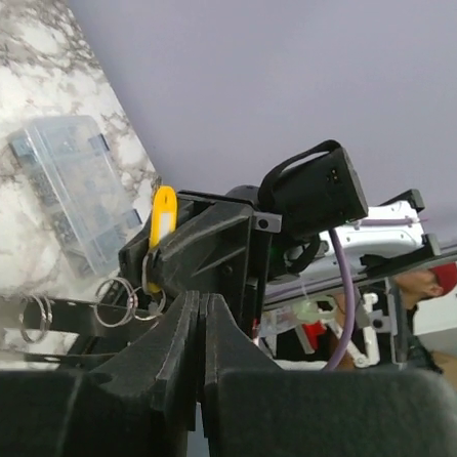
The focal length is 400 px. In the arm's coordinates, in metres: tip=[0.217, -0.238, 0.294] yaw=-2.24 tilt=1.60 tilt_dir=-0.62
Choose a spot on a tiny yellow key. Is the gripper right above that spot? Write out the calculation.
Tiny yellow key: at (165, 204)
Where the gripper would land: left of the image
Error right in the image ≈ -0.012 m, after correcting for the viewing angle (in raw pixels, the point is right of the landing spot)
Error up in the image ≈ 0.051 m
Image right, in the arm's axes = (cos(yaw), sin(yaw)) = (cos(-2.24), sin(-2.24)) = (-0.620, -0.784)
Image up, in the arm's axes = (-sin(yaw), cos(yaw)) = (0.784, -0.620)
Move = error right · image right + error up · image up = -0.012 · (-0.620, -0.784) + 0.051 · (0.784, -0.620) = (0.047, -0.022) m
Target = tip + move = (0.217, -0.238) + (0.047, -0.022) = (0.264, -0.260) m
Distance to move = √(0.047² + (-0.022)²) = 0.052 m
Lined up (within 0.02 m)? 0.052 ≥ 0.02, so no
